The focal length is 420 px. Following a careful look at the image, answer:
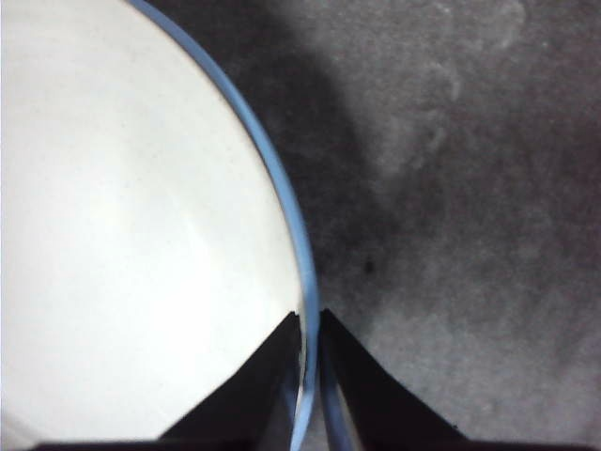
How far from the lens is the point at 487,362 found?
12.5 centimetres

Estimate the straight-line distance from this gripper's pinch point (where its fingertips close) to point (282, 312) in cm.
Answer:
1.8

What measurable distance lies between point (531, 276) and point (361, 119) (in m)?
0.065

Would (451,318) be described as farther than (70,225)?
No

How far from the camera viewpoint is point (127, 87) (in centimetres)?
14.0

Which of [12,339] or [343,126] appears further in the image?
[12,339]

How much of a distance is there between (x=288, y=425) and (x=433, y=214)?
0.068 meters

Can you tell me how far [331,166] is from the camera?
0.130 metres

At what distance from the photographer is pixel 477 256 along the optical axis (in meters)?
0.120

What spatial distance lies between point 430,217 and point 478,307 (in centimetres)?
3.0

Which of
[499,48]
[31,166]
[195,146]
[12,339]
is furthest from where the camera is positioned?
[12,339]

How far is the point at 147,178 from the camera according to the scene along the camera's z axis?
15.0cm

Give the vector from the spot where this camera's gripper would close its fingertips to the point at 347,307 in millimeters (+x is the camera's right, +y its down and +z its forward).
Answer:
(12, -3, 14)

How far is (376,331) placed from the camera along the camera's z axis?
0.444 ft

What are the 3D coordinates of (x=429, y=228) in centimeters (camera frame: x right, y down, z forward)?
(3.5, 0.1, 12.4)

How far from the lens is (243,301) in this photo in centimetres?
14.6

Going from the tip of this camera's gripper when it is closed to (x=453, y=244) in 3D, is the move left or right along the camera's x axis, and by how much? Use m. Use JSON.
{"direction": "right", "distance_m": 0.041}

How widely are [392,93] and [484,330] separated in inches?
2.88

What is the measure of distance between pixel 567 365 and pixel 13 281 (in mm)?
208

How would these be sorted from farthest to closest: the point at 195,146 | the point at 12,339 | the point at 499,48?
the point at 12,339, the point at 195,146, the point at 499,48

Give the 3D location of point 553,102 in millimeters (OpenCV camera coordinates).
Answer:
(62, -31, 107)

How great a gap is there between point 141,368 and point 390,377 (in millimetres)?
120

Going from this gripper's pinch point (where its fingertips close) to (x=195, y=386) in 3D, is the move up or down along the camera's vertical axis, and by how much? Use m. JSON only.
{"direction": "down", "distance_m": 0.031}

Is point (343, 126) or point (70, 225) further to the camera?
point (70, 225)

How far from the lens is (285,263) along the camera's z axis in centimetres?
13.4

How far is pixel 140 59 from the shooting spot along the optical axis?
0.434 ft

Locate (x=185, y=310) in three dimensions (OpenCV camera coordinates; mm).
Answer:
(-45, 32, 156)
